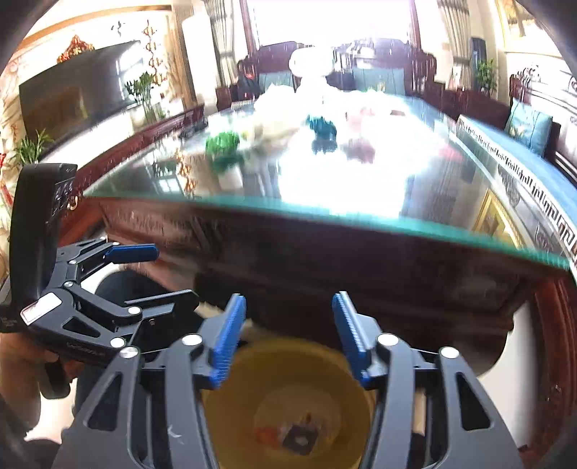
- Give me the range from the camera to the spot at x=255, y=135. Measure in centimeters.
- 31.9 cm
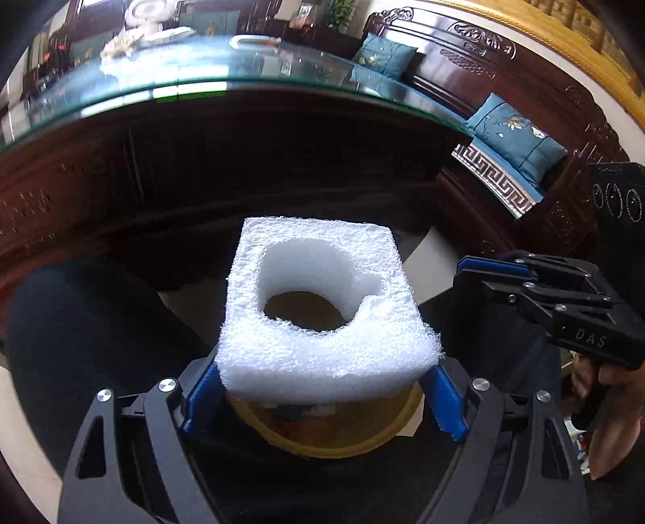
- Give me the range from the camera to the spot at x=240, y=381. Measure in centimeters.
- 7.7 cm
